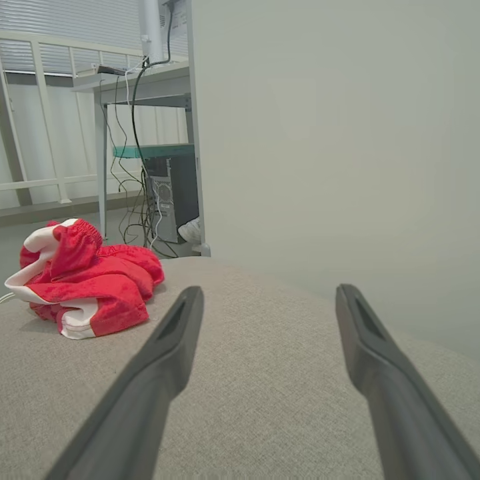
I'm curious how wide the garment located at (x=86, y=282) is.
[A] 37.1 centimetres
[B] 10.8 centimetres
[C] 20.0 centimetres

[B]

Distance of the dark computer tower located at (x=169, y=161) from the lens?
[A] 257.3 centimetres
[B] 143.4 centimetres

[B]

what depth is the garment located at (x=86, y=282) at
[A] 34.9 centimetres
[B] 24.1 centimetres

[A]

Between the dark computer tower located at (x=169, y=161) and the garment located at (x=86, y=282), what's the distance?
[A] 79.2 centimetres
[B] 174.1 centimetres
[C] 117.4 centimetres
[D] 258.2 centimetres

[C]

